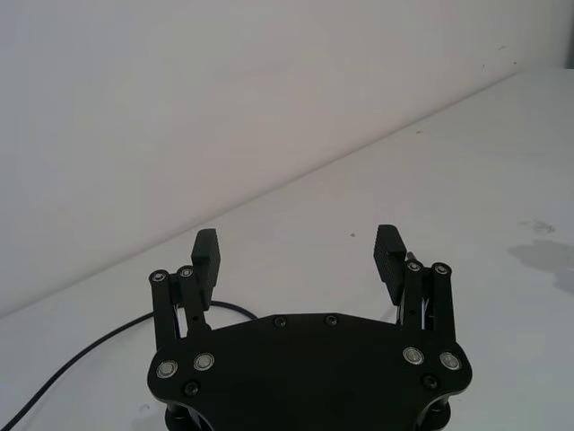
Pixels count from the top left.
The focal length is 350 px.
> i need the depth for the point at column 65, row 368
about 13.0 inches
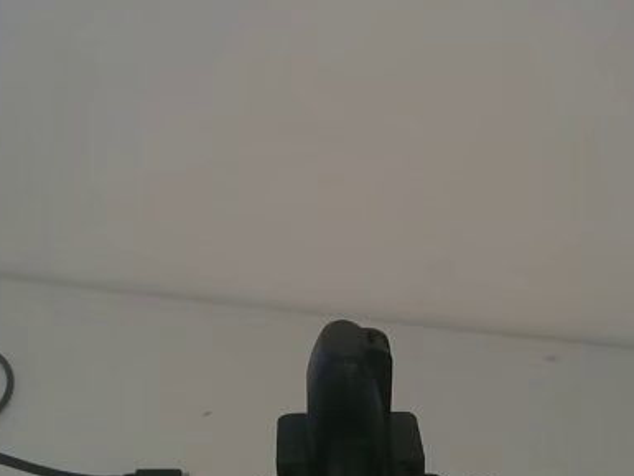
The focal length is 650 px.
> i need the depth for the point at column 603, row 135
about 20.0 inches
